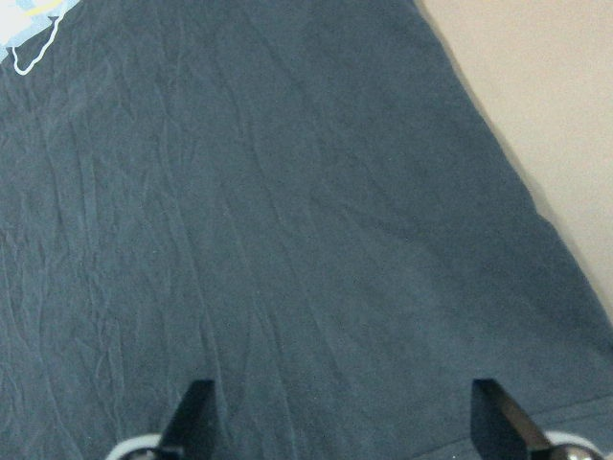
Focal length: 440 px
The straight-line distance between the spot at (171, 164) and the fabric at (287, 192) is 9 cm.
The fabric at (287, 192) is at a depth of 27 cm.
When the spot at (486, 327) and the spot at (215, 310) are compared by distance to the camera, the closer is the spot at (486, 327).
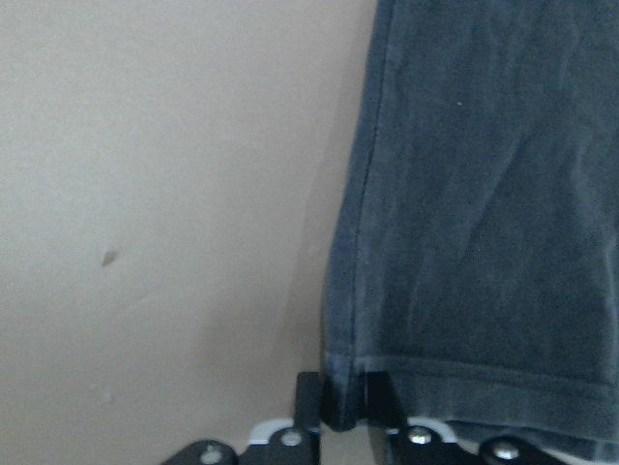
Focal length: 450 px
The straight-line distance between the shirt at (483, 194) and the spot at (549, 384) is 7 cm.
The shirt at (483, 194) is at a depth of 16 cm.
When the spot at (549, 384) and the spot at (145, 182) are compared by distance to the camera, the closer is the spot at (145, 182).
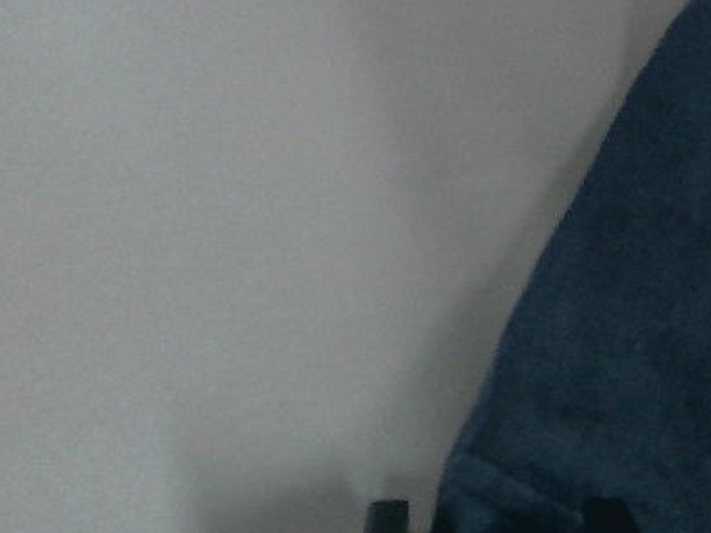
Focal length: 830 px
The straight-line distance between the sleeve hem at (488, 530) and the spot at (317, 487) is 4 cm.
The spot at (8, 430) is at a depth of 18 cm.
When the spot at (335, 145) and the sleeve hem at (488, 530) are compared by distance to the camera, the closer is the sleeve hem at (488, 530).
